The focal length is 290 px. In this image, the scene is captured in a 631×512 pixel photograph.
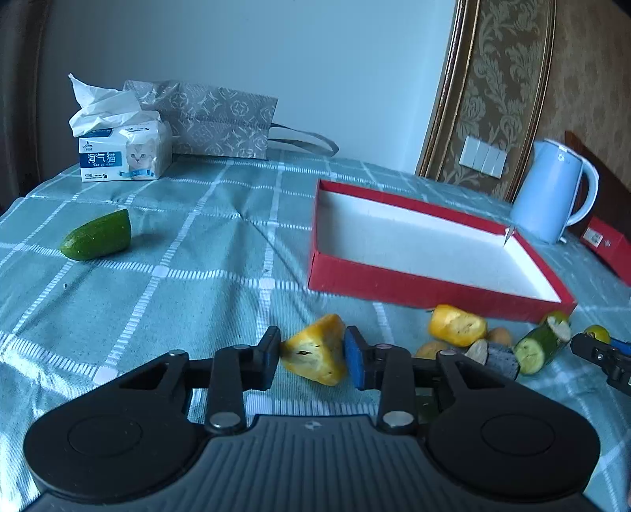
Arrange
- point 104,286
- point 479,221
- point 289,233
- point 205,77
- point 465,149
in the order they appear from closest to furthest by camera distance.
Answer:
point 104,286, point 289,233, point 479,221, point 205,77, point 465,149

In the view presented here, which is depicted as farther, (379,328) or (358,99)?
(358,99)

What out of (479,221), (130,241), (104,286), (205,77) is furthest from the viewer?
(205,77)

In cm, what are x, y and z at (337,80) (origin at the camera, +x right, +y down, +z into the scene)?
(6.5, -47.6, 66.5)

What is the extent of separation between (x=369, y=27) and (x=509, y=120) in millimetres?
504

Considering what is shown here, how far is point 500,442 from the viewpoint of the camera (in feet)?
0.146

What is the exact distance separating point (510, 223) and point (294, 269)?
0.570m

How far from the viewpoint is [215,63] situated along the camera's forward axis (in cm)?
61.2

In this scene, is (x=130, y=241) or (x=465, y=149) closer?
(x=130, y=241)

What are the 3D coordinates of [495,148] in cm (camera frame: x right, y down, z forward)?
(56.1, -35.0, 73.2)

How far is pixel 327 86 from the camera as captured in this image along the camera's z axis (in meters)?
0.674

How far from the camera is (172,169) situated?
41.0cm

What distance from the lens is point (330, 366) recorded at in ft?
0.431

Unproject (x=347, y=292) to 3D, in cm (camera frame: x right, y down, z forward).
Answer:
(2.7, 2.4, 23.2)

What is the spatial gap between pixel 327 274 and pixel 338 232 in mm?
110

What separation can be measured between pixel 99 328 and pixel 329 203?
30.0cm

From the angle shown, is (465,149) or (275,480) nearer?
(275,480)

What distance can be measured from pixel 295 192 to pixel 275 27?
53.2 cm

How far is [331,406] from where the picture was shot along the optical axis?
0.150 meters

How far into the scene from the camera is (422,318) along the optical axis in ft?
0.757

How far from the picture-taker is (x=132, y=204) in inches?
11.67

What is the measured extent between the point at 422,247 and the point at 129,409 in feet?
1.097

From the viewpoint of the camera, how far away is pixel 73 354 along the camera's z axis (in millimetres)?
130
